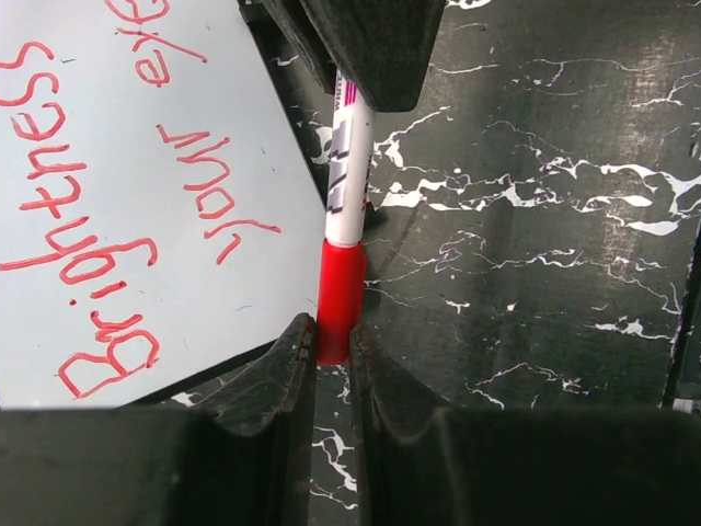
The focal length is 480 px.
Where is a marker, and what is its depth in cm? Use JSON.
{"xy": [353, 117], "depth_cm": 10.6}
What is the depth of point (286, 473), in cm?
4.9
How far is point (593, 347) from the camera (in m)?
0.30
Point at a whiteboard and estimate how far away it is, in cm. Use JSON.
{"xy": [121, 196], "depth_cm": 25.1}
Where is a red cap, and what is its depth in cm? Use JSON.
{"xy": [343, 260], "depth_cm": 12.6}
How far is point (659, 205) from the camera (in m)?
0.28
